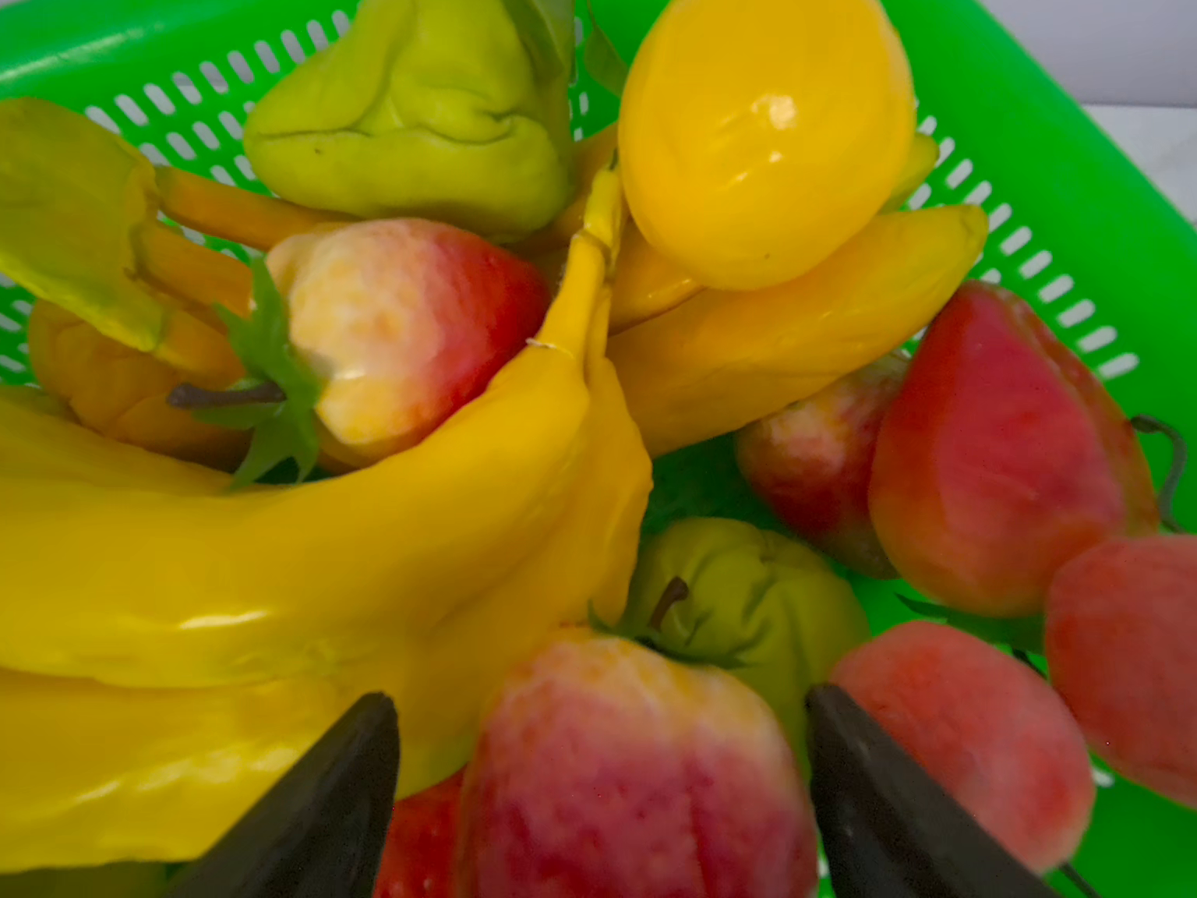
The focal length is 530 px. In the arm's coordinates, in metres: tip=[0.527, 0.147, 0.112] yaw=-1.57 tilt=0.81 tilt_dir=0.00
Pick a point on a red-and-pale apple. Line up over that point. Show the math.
Red-and-pale apple: at (624, 740)
Spot straight below the gripper: (589, 714)
Offset right in the picture ≈ 0.005 m
Offset up in the picture ≈ 0.000 m
Picture right, in the arm's axes = (cos(yaw), sin(yaw)) = (cos(-1.57), sin(-1.57)) = (0.001, -1.000)
Picture up, in the arm's axes = (-sin(yaw), cos(yaw)) = (1.000, 0.001)
Move = offset right × picture right + offset up × picture up = 0.005 × (0.001, -1.000) + 0.000 × (1.000, 0.001) = (0.000, -0.005) m
New position = tip + move = (0.527, 0.147) + (0.000, -0.005) = (0.527, 0.142) m
Distance to move = √(0.000² + (-0.005)²) = 0.005 m
Already lined up (within 0.02 m)? 0.005 < 0.02, so yes
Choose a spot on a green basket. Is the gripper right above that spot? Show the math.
Green basket: at (1150, 205)
Spot straight below the gripper: (589, 714)
Offset right in the picture ≈ 0.126 m
Offset up in the picture ≈ 0.095 m
Picture right, in the arm's axes = (cos(yaw), sin(yaw)) = (cos(-1.57), sin(-1.57)) = (0.001, -1.000)
Picture up, in the arm's axes = (-sin(yaw), cos(yaw)) = (1.000, 0.001)
Move = offset right × picture right + offset up × picture up = 0.126 × (0.001, -1.000) + 0.095 × (1.000, 0.001) = (0.095, -0.126) m
New position = tip + move = (0.527, 0.147) + (0.095, -0.126) = (0.622, 0.021) m
Distance to move = √(0.095² + (-0.126)²) = 0.158 m
Lined up (within 0.02 m)? 0.158 ≥ 0.02, so no
